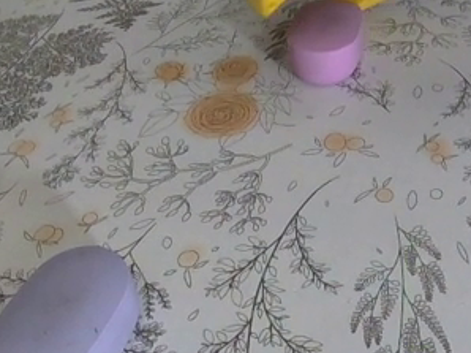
Q: Toward the pale purple case located at (x=326, y=40): must the lilac charging case located at (x=62, y=333) shift left or right in the frame?
A: Right
Q: In image coordinates, must the pale purple case located at (x=326, y=40) move up or down to reach the lilac charging case located at (x=62, y=333)?
A: Down
Q: Using the lilac charging case located at (x=62, y=333) as the baseline, is the pale purple case located at (x=326, y=40) farther from the camera or closer to it?
A: Farther
